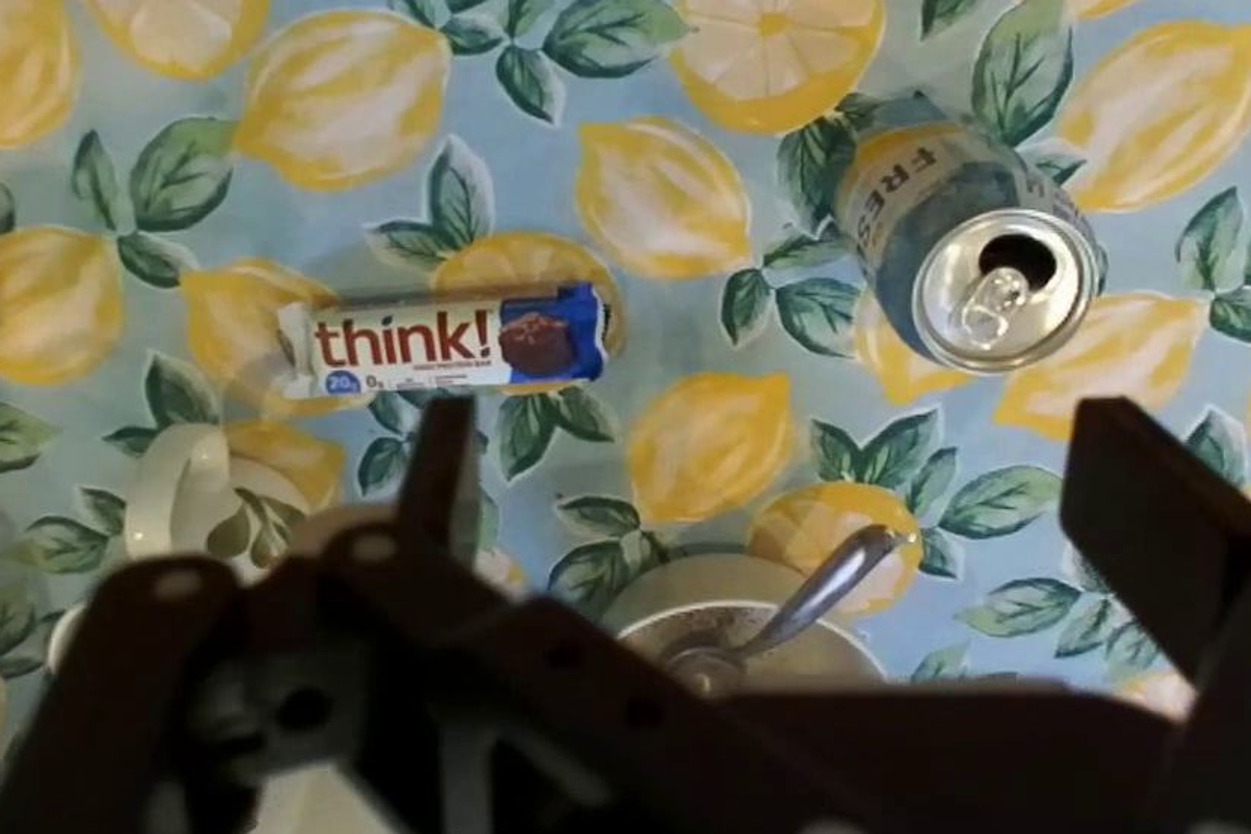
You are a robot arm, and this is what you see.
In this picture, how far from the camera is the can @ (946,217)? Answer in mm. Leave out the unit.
322
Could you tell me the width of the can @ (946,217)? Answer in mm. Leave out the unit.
62
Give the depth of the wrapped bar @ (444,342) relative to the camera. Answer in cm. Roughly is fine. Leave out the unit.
45
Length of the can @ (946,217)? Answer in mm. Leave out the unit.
94
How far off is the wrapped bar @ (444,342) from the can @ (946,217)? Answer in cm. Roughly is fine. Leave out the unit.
21
